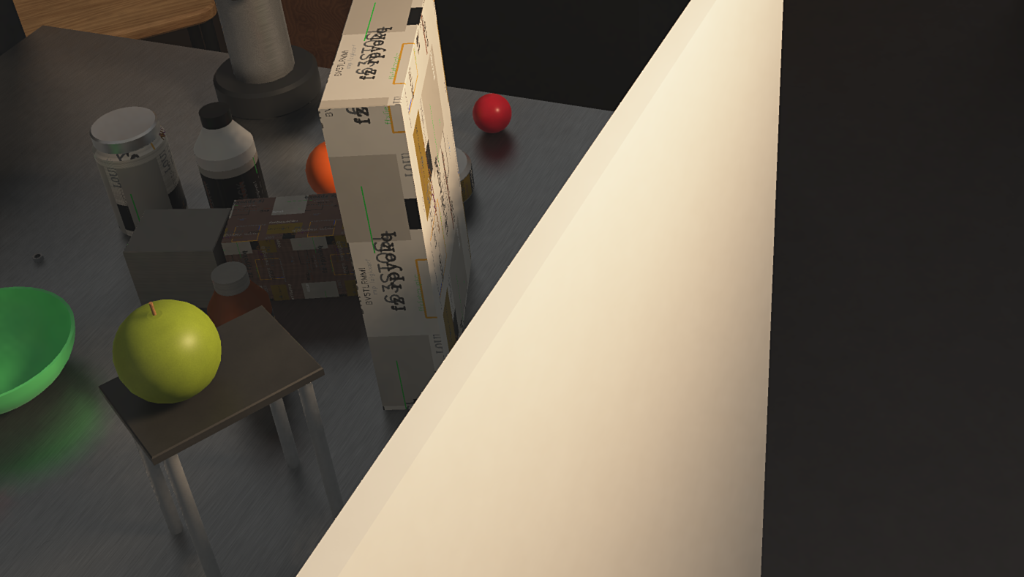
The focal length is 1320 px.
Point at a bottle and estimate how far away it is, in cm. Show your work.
Position in the image: (227, 158)
Opposite edges: (211, 102), (238, 199)
Apparent size = √((238 − 211)² + (199 − 102)²) = 101 px
Actual size ≈ 9.8 cm
Depth = focal length × actual size ÷ apparent size = 1320 × 9.8 ÷ 101 = 128.1 cm
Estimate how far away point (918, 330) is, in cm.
241.7
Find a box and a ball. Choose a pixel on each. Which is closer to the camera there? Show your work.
Box: pixel (292, 246), depth ≈ 120.7 cm
Ball: pixel (491, 113), depth ≈ 141.2 cm
Comparison: 120.7 < 141.2
Closer: box
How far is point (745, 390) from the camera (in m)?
1.505
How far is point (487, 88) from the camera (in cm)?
266.3
